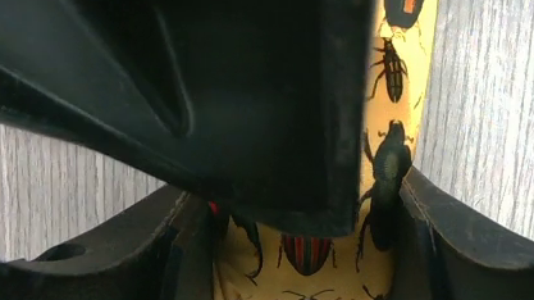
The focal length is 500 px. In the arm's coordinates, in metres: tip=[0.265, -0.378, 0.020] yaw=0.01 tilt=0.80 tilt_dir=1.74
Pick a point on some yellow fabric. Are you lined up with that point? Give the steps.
Yellow fabric: pixel (255, 273)
Where the gripper would land if it went straight down: (307, 153)
Offset right in the picture ≈ -0.004 m
Offset up in the picture ≈ -0.019 m
Picture right, in the arm's axes = (cos(yaw), sin(yaw)) = (cos(0.01), sin(0.01)) = (1.000, 0.010)
Picture up, in the arm's axes = (-sin(yaw), cos(yaw)) = (-0.010, 1.000)
Move = offset right * picture right + offset up * picture up = -0.004 * (1.000, 0.010) + (-0.019) * (-0.010, 1.000) = (-0.004, -0.019) m
Target = tip + move = (0.265, -0.378) + (-0.004, -0.019) = (0.261, -0.397) m
Distance to move = sqrt((-0.004)^2 + (-0.019)^2) = 0.019 m
Lined up (within 0.02 m)? 0.019 < 0.02, so yes
